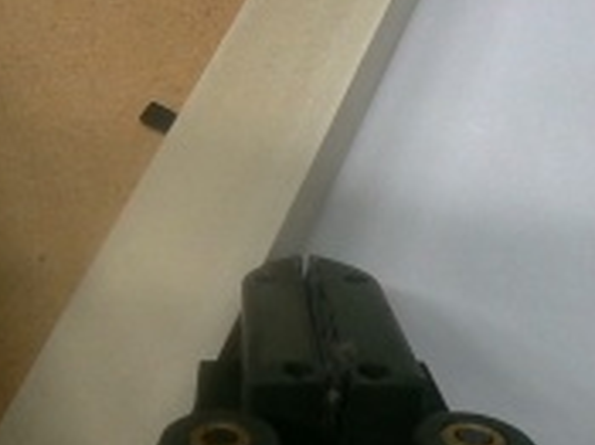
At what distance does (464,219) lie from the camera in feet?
0.440

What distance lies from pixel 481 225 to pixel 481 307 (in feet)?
0.051

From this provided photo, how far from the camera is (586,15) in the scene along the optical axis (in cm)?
15.5

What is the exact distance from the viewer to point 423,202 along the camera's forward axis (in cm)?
13.1

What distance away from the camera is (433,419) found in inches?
3.01

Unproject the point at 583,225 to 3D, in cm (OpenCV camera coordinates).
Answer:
(4.9, 0.1, 13.2)

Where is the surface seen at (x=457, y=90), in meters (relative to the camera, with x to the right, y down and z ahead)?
(0.030, -0.025, 0.148)

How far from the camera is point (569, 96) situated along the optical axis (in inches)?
5.72

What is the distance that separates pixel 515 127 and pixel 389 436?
0.082m

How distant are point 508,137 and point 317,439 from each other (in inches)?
3.24

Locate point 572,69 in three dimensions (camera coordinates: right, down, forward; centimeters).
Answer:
(5.2, -2.9, 14.8)

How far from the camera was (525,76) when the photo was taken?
0.148 metres

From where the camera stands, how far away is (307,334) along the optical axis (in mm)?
87

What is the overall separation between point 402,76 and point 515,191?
0.029 metres

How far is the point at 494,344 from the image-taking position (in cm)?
12.2

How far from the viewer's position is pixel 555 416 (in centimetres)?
11.6
